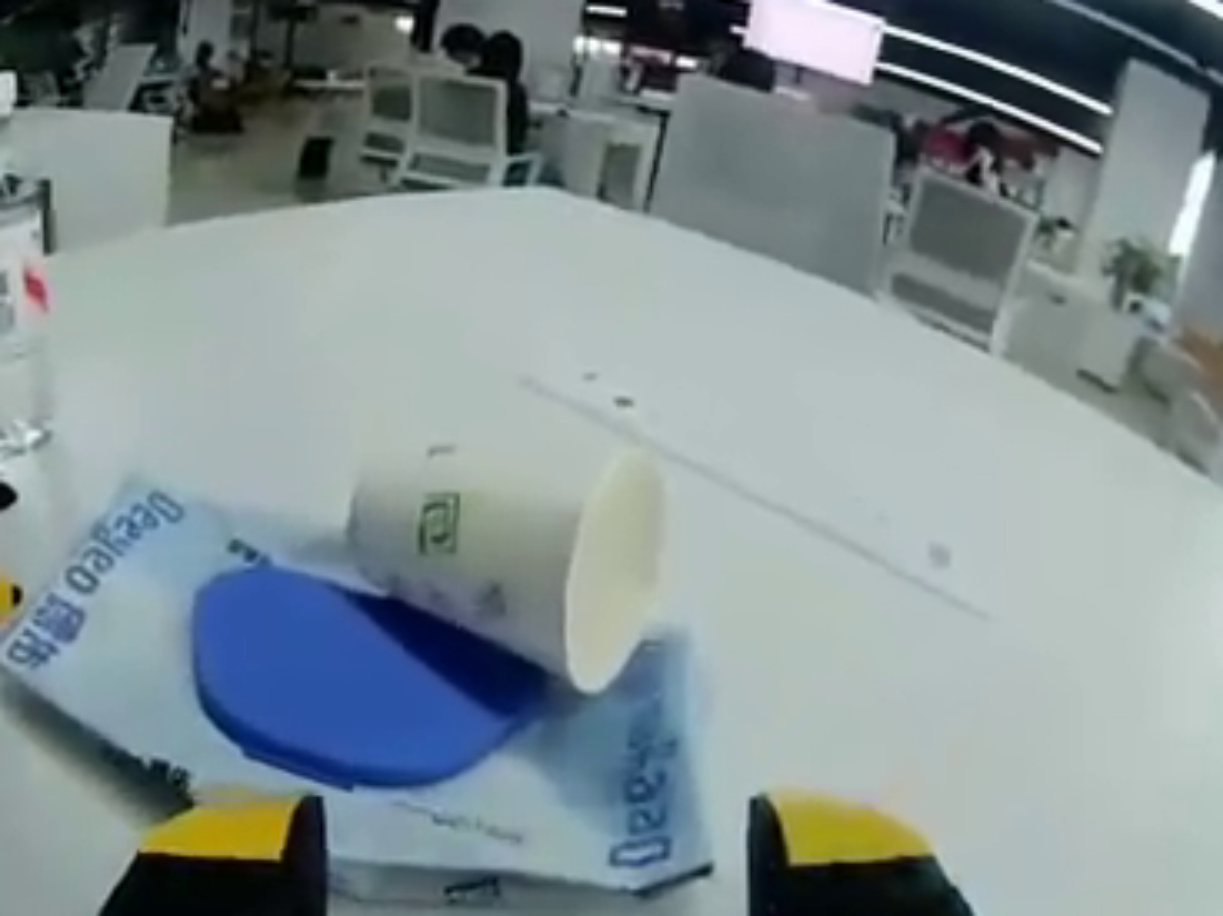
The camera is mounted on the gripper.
**Question:** Does the paper cup have a width larger than 100mm? Answer yes or no.
**Answer:** No.

**Question:** Actual length of the paper cup, please. Use millimeters. Just the number.
**Answer:** 94

